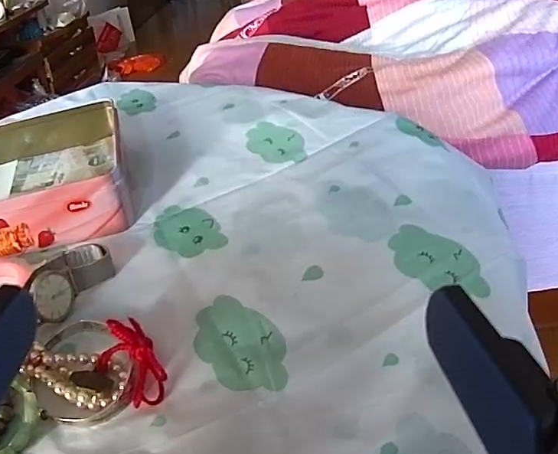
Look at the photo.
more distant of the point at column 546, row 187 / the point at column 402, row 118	The point at column 546, row 187.
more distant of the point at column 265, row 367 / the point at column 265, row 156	The point at column 265, row 156.
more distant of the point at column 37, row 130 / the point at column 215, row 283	The point at column 37, row 130.
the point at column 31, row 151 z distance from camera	0.406 meters.
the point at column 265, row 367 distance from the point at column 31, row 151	0.326 meters.
